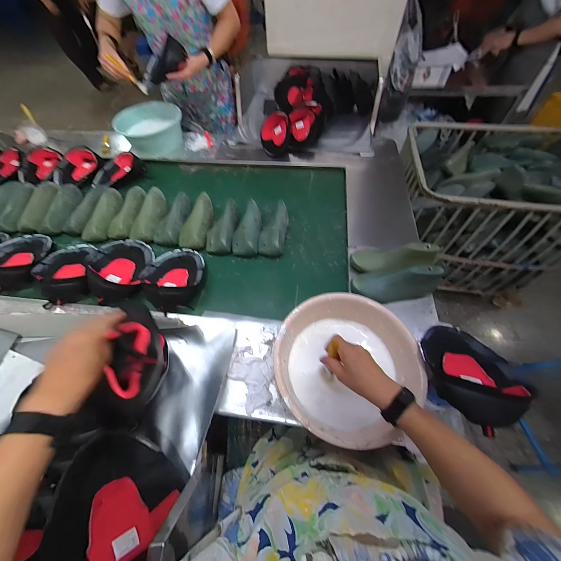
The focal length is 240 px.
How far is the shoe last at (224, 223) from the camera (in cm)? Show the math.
Edge pixels: (229, 198), (216, 255)
Actual size ≈ 21.8 cm
Apparent size = √((229 - 216)² + (255 - 198)²) = 58 px
Depth = focal length × actual size / apparent size = 240 × 21.8 / 58 = 90.2 cm
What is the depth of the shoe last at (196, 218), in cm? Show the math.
Edge pixels: (205, 192), (186, 248)
Actual size ≈ 22.4 cm
Apparent size = √((205 - 186)² + (248 - 192)²) = 59 px
Depth = focal length × actual size / apparent size = 240 × 22.4 / 59 = 91.1 cm
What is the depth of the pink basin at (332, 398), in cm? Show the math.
Edge pixels: (351, 293), (352, 450)
Actual size ≈ 35.8 cm
Apparent size = √((352 - 351)² + (450 - 293)²) = 157 px
Depth = focal length × actual size / apparent size = 240 × 35.8 / 157 = 54.7 cm
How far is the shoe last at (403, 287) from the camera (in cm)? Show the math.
Edge pixels: (351, 290), (443, 277)
Actual size ≈ 26.6 cm
Apparent size = √((443 - 351)² + (290 - 277)²) = 93 px
Depth = focal length × actual size / apparent size = 240 × 26.6 / 93 = 68.6 cm
